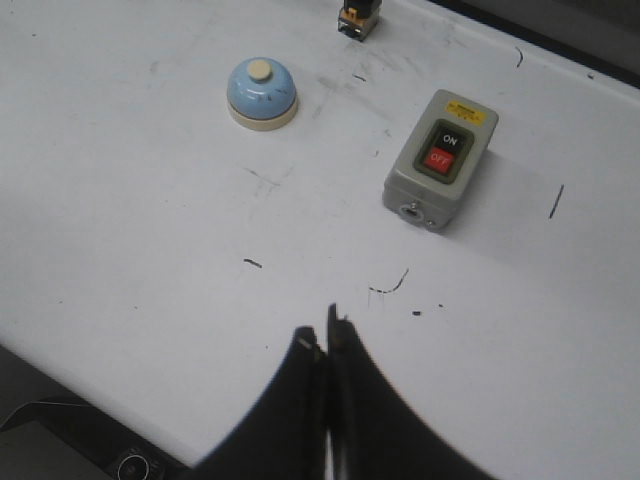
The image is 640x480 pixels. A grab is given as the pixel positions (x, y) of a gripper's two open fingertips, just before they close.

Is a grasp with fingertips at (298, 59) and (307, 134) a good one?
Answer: No

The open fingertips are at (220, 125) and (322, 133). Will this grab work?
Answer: No

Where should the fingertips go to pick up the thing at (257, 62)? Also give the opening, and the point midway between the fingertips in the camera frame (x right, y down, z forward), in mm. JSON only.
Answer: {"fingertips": [[215, 100], [307, 97]], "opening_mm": 80, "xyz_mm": [-48, -114, 434]}

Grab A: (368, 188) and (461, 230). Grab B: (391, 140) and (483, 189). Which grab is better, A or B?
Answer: B

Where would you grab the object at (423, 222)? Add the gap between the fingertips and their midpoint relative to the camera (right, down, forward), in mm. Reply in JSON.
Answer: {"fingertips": [[394, 142], [482, 183]], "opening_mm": 78, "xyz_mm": [98, -53, 401]}

